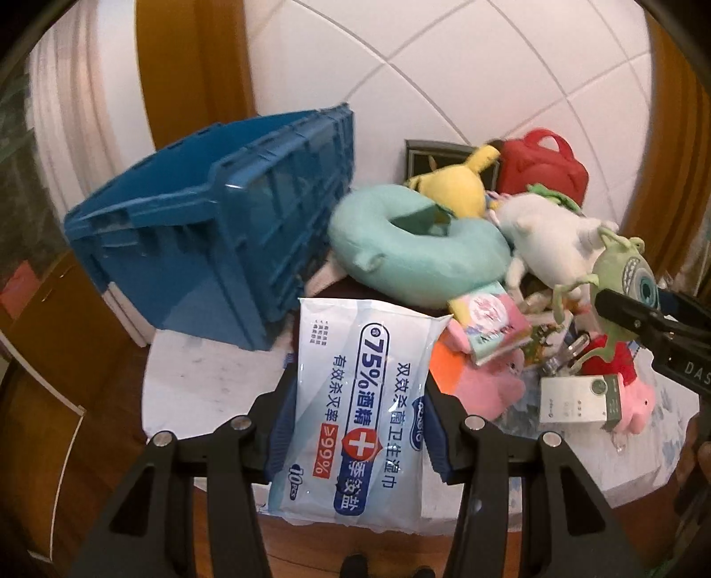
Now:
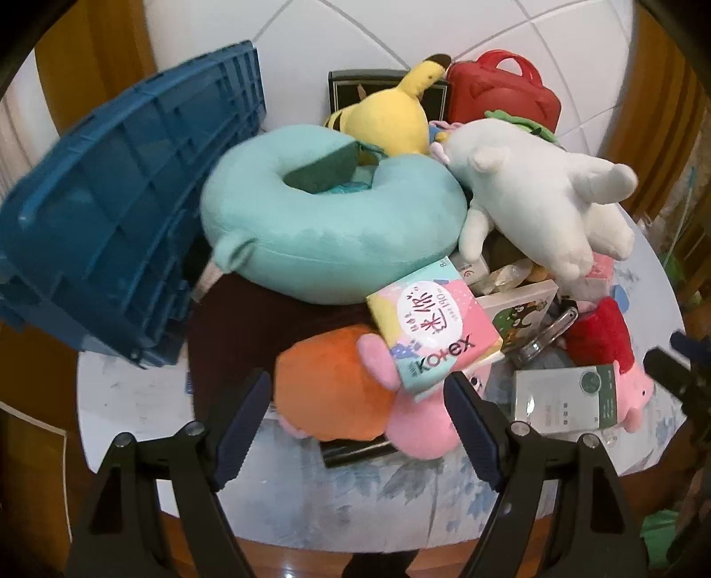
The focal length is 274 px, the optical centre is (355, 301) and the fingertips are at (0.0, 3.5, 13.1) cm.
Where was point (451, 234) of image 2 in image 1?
[501, 270]
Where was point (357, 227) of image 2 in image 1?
[445, 257]
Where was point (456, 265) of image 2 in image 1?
[503, 287]
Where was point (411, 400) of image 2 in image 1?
[475, 364]
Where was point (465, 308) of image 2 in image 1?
[509, 309]
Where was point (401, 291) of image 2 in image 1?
[470, 297]
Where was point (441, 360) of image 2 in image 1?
[496, 335]
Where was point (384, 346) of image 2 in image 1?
[460, 327]
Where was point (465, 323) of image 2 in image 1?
[510, 317]
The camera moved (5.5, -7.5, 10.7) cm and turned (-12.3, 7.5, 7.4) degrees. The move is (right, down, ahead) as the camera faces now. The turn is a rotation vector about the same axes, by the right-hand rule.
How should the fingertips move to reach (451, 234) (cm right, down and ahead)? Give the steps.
In image 1: (501, 270)
Lens distortion: too large to triangulate
Depth ≈ 21.8 cm
Right of the camera ≈ 8.2 cm
Down from the camera ≈ -5.6 cm
From the fingertips = (right, down, depth) - fingertips = (8.2, -5.6, 21.8) - (0.0, 3.5, 13.1) = (8.2, -9.1, 8.7) cm
Between the fingers? no
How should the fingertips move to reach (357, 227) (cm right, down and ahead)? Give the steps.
In image 1: (445, 257)
Lens distortion: too large to triangulate
Depth ≈ 19.0 cm
Right of the camera = (x - centre x) * depth / focal length = (357 - 355) * 19.0 / 274 = 0.1 cm
Down from the camera = (y - centre y) * depth / focal length = (227 - 301) * 19.0 / 274 = -5.1 cm
From the fingertips = (right, down, depth) - fingertips = (0.1, -5.1, 19.0) - (0.0, 3.5, 13.1) = (0.1, -8.6, 5.9) cm
Between the fingers? no
